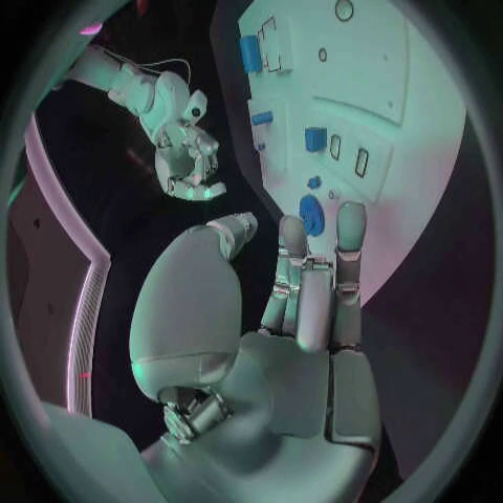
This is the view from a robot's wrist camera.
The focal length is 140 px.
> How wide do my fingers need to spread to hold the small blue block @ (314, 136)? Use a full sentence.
To grasp the small blue block @ (314, 136), the gripper must open about 2.2 centimeters.
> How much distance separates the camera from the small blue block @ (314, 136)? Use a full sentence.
From the look of it, the small blue block @ (314, 136) is 12.8 centimeters from the camera.
